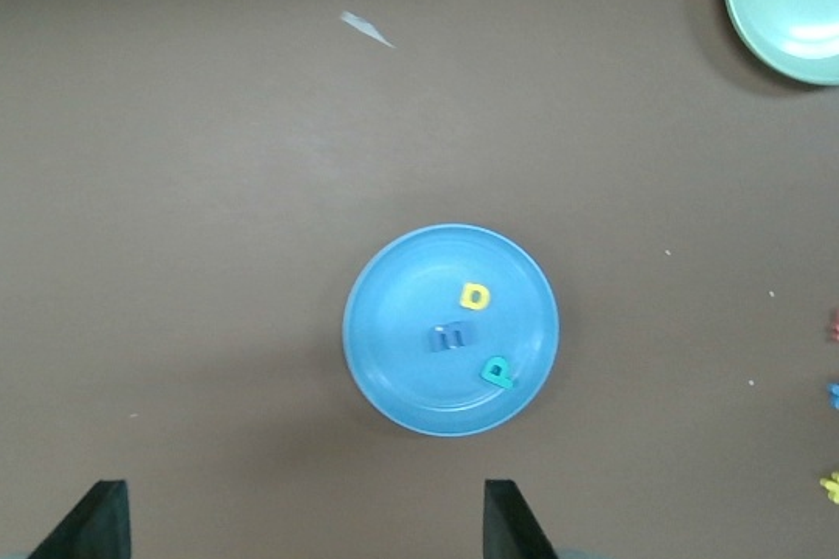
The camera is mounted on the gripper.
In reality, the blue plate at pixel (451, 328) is 19.8 cm wide.
